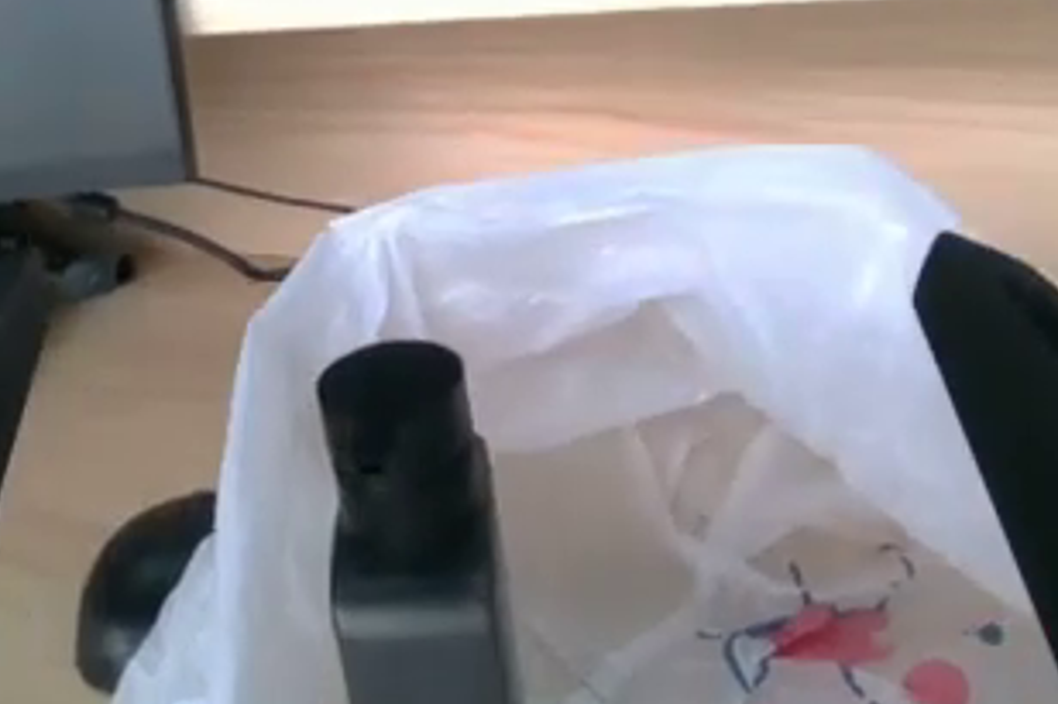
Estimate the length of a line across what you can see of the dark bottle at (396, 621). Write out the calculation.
Actual size ≈ 3.4 cm
Endpoints: (338, 629), (505, 608)
Size in pixels = √((505 - 338)² + (629 - 608)²) = 168 px
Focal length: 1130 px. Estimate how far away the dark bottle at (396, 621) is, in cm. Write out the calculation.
Depth = focal length · actual size / size in pixels = 1130 · 3.4 / 168 = 22.9 cm
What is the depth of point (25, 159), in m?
0.526
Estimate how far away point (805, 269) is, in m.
0.332
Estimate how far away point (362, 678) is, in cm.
23.7
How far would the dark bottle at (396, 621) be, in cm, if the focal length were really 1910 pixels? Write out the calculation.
Depth = focal length · actual size / size in pixels = 1910 · 3.4 / 168 = 38.7 cm
